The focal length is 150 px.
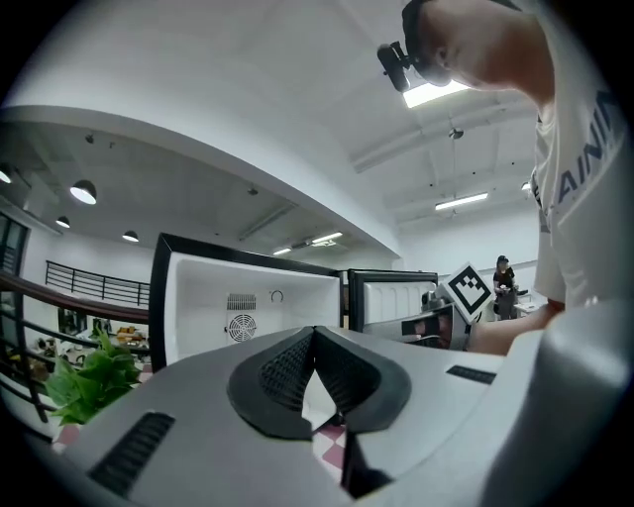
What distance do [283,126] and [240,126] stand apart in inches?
24.78

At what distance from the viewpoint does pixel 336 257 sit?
5643 millimetres

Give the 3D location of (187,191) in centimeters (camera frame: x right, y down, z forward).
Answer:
(-245.2, -121.8, 227.1)

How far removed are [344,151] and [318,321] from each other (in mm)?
2957

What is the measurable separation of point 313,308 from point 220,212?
3674mm

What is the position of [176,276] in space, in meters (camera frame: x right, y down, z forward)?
(-0.188, 0.031, 0.162)

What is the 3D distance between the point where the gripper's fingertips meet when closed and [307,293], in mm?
369

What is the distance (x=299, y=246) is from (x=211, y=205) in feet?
10.55

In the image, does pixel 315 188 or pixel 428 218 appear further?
pixel 428 218

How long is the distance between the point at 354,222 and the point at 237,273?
86.88 inches

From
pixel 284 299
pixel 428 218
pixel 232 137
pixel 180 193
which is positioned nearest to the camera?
pixel 284 299

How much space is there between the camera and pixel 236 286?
0.40m

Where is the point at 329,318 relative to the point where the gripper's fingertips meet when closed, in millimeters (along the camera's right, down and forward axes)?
(35, 128, 291)

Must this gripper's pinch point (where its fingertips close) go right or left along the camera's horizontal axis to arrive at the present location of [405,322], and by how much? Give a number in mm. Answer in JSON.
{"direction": "right", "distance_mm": 111}

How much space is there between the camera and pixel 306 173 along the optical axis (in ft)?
5.31

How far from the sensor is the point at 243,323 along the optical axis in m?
0.38

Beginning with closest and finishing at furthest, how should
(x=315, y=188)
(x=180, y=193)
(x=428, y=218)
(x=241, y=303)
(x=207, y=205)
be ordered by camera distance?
(x=241, y=303) < (x=315, y=188) < (x=180, y=193) < (x=207, y=205) < (x=428, y=218)

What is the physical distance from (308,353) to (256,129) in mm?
1791

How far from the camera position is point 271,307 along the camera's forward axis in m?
0.47

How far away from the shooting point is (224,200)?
9.126 feet

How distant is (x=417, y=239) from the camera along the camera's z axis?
3838 mm

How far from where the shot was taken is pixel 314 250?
6.02 m

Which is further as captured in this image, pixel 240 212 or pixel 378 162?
pixel 240 212

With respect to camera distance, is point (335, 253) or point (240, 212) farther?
point (335, 253)

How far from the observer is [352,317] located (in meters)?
0.37

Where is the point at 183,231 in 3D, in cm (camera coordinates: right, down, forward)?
(-367.7, -64.9, 342.1)

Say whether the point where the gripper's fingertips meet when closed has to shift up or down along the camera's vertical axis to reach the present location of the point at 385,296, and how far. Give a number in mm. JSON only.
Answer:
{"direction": "down", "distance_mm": 71}
